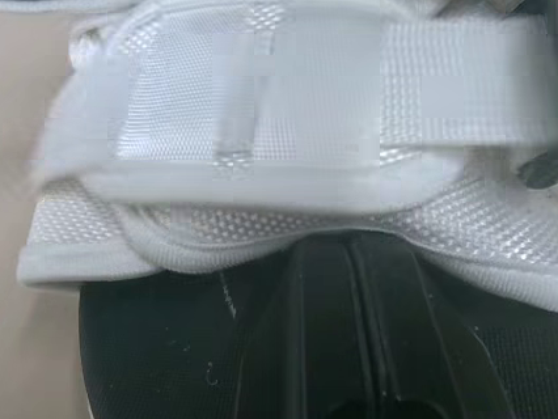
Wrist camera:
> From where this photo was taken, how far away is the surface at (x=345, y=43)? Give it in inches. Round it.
4 in
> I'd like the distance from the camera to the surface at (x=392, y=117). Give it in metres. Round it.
0.08 m
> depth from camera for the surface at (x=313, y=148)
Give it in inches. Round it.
3 in
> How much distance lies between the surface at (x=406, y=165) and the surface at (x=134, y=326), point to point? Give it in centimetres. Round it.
6 cm
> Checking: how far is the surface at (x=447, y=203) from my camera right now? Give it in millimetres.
84 mm
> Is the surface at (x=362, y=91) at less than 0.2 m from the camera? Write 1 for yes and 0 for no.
1
